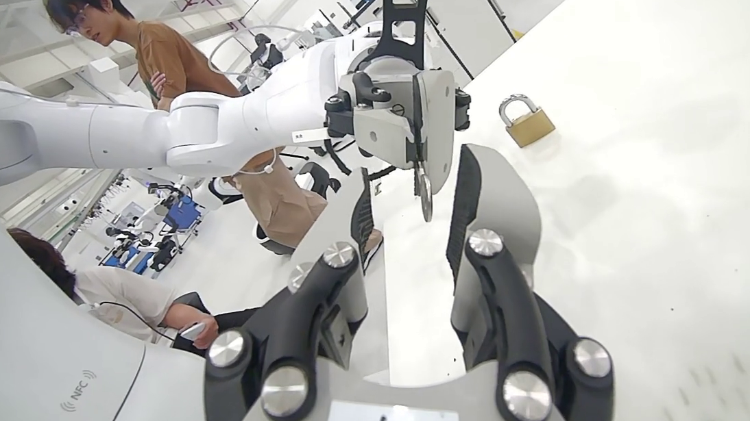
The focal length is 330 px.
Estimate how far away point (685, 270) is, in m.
0.196
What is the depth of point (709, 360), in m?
0.159
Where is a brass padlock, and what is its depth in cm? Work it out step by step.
Position in the image: (533, 125)
Endpoints: (507, 130), (539, 107)
Size in pixels = sqrt((539 - 507)^2 + (130 - 107)^2) = 39 px
Actual size: about 4.3 cm
Depth = focal length * actual size / size in pixels = 330 * 4.3 / 39 = 36.4 cm
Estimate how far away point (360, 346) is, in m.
1.359
